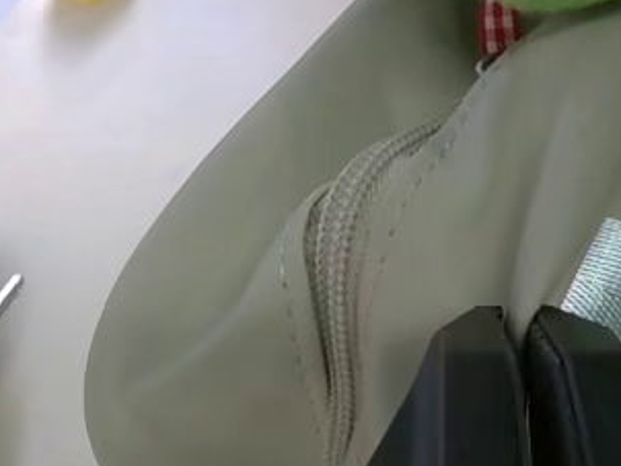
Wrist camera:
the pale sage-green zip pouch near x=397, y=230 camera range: 0.112 m
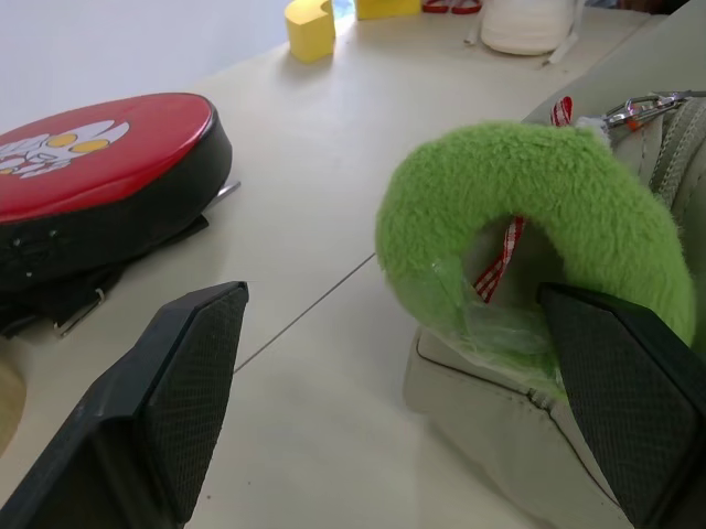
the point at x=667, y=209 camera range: 0.091 m
